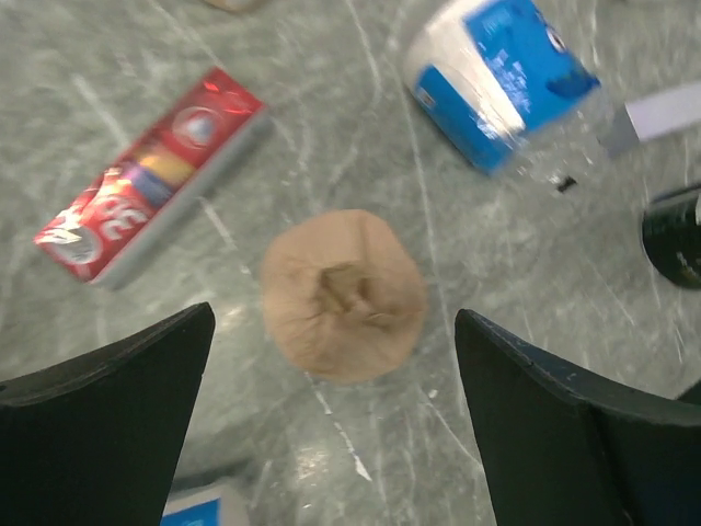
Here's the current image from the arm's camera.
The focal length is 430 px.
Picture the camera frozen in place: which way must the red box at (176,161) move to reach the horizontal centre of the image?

right

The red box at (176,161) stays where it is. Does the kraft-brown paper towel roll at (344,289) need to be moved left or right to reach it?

left

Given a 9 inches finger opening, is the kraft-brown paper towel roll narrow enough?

yep

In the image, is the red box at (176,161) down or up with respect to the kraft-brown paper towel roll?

up

